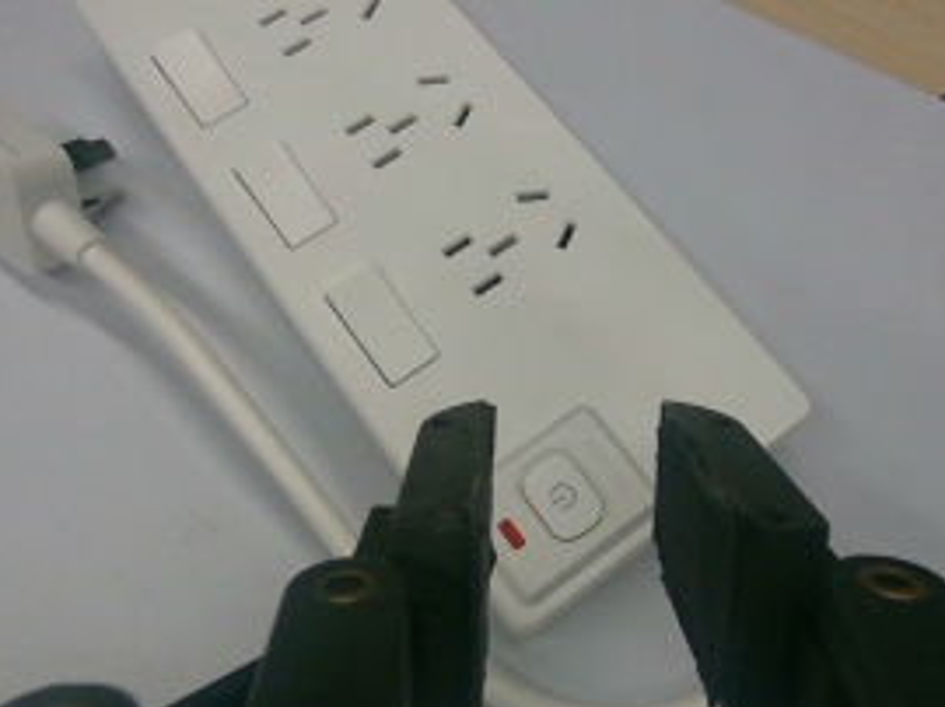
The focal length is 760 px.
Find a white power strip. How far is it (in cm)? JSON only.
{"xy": [453, 264], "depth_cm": 18.4}
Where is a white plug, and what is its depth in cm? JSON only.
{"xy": [5, 173], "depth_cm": 17.9}
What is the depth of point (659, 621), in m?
0.181
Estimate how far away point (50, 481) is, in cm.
19.3
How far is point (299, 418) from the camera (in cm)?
19.8
